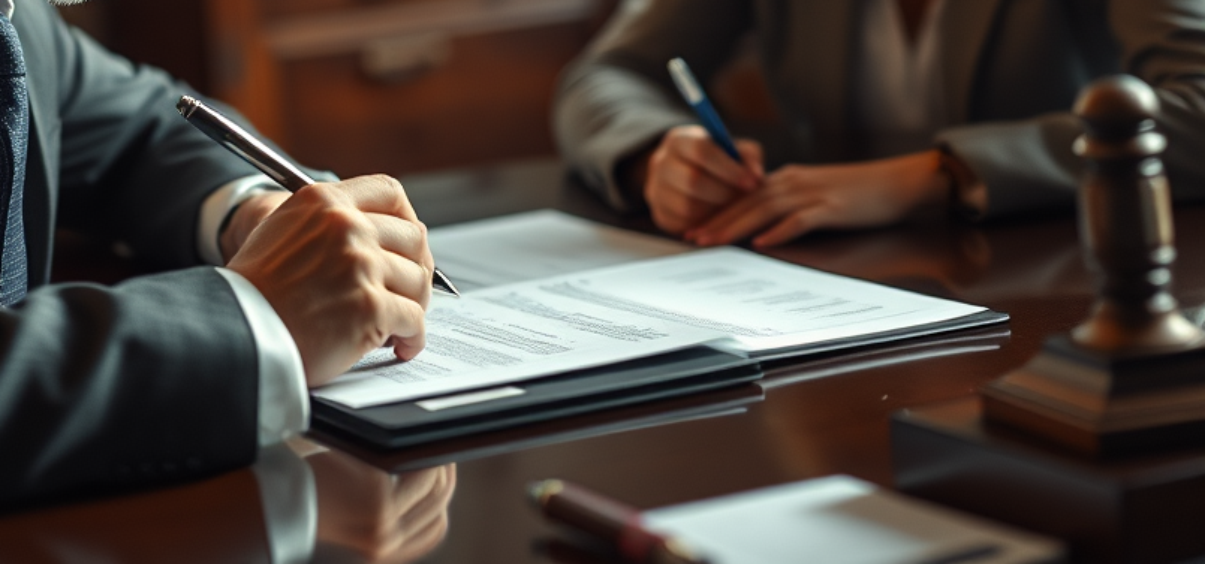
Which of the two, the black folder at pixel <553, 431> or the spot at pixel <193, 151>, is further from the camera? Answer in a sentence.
The more distant is the spot at pixel <193, 151>.
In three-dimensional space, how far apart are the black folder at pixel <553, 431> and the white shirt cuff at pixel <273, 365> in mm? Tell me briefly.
Close to 153 millimetres.
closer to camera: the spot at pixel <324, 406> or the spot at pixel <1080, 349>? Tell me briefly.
Closer: the spot at pixel <1080, 349>
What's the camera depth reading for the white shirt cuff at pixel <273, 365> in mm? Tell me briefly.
Roughly 1167 millimetres.
